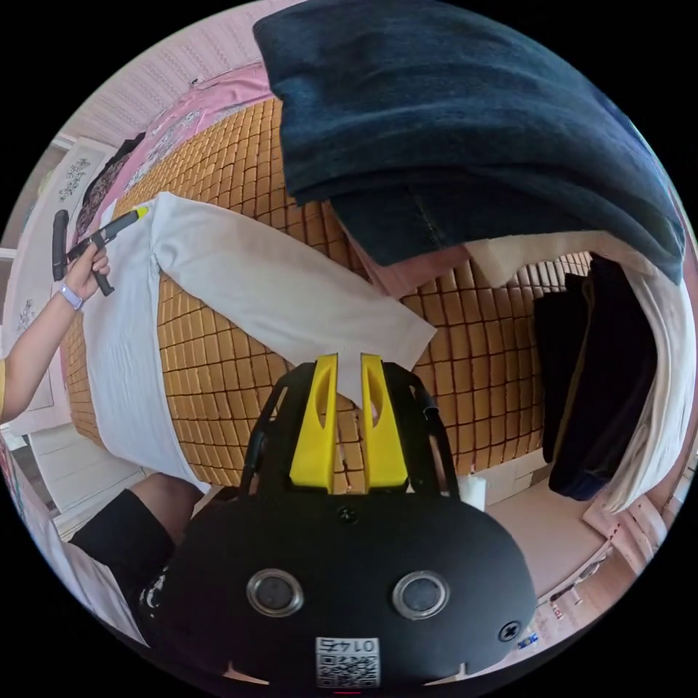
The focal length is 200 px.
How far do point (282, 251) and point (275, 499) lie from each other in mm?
284

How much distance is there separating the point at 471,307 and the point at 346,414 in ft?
0.70

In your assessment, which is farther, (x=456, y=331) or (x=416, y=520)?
(x=456, y=331)

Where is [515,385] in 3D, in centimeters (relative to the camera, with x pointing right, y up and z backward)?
(23.2, -4.2, -22.6)

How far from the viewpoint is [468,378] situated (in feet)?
0.77

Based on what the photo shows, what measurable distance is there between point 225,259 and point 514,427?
500 millimetres

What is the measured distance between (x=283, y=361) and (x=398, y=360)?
148mm

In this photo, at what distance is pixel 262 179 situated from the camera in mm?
251

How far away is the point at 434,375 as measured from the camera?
0.24 m

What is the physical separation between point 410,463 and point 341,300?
0.21 metres

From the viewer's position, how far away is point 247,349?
0.26 metres

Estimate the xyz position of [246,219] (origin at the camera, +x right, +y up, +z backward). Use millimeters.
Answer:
(-162, 214, -255)

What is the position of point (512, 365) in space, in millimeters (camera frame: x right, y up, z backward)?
(223, -14, -226)

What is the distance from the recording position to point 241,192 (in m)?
0.25

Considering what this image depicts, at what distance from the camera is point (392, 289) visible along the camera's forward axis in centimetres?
19.4

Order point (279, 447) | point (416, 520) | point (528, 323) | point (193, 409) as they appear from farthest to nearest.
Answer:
point (193, 409)
point (528, 323)
point (279, 447)
point (416, 520)

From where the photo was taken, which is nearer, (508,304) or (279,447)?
(279,447)

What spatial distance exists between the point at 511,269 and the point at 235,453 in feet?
1.34

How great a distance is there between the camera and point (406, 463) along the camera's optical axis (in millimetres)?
61

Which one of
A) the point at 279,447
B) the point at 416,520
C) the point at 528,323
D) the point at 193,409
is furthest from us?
the point at 193,409

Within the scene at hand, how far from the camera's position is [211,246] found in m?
0.26

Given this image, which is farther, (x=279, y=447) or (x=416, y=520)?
(x=279, y=447)

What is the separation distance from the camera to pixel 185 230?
26.6 cm
